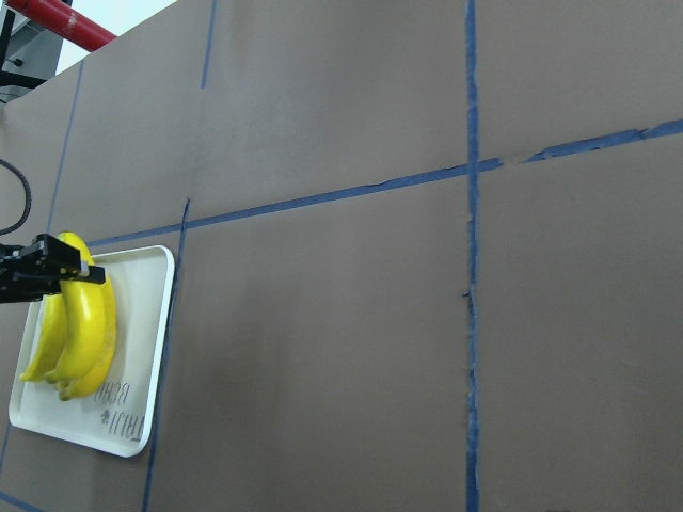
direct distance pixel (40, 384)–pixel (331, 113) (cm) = 64.0
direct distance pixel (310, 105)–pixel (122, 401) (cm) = 45.2
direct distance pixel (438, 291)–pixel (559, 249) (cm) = 10.3
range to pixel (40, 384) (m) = 0.785
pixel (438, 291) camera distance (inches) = 16.7
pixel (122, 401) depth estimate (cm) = 64.9
